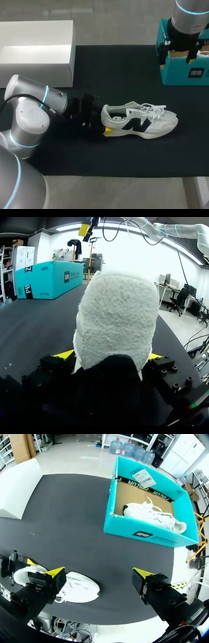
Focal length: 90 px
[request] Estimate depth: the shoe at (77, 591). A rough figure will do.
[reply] Roughly 25 cm.
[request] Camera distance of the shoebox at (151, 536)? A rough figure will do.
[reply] Roughly 29 cm.
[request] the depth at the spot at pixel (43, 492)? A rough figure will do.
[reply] Roughly 35 cm.
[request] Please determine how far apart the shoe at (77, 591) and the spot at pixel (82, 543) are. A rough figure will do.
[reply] Roughly 17 cm.
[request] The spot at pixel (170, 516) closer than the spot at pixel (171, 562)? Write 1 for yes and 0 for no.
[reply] 1
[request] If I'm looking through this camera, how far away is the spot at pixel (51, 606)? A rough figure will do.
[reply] Roughly 26 cm.
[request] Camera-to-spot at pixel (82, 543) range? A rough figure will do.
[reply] Roughly 33 cm.
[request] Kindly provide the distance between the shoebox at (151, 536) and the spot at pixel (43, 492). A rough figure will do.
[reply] Roughly 52 cm.
